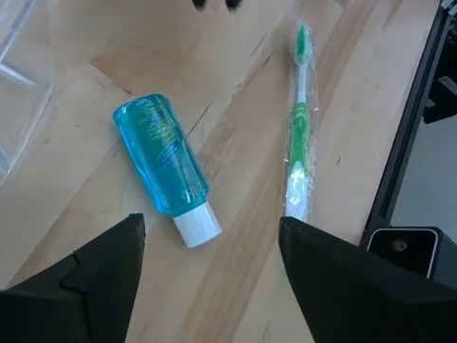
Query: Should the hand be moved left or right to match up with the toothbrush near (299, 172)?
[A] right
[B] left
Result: A
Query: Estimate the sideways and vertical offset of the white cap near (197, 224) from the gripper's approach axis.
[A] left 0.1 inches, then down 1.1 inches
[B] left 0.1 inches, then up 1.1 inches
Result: A
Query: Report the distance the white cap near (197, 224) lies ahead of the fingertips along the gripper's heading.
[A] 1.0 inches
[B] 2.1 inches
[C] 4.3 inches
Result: B
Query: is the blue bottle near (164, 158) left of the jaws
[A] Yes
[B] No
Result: A
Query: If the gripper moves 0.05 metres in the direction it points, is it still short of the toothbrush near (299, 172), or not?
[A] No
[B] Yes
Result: B
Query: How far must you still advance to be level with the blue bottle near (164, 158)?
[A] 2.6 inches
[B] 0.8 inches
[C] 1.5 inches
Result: A
